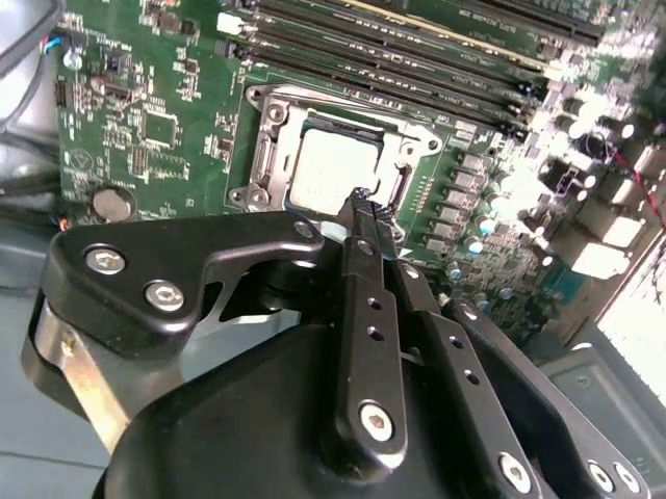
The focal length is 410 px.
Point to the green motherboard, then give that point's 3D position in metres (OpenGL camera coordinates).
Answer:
[157, 115], at (-0.088, 0.067, -0.209)

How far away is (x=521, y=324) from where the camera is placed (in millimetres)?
276

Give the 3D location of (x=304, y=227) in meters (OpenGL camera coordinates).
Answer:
(-0.008, 0.006, -0.117)

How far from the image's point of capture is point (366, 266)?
0.110m

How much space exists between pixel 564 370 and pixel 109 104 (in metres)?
0.275

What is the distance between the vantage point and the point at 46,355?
0.076 metres

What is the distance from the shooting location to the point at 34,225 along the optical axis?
255 millimetres

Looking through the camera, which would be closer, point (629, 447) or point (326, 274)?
point (326, 274)

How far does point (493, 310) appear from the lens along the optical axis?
0.271 m

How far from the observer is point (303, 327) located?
0.086 metres

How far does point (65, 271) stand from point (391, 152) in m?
0.170

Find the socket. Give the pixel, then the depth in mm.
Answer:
(273, 146), 211 mm

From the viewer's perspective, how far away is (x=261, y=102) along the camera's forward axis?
204 mm

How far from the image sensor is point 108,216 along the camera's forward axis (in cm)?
23.1

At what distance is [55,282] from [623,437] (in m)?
0.225

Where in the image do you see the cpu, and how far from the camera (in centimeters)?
(335, 169), 21.5 centimeters

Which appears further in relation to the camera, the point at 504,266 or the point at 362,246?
the point at 504,266

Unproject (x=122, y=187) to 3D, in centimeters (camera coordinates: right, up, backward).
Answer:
(-11.6, 3.3, -22.8)

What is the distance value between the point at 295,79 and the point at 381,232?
0.102m

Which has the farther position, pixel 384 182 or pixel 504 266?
pixel 504 266
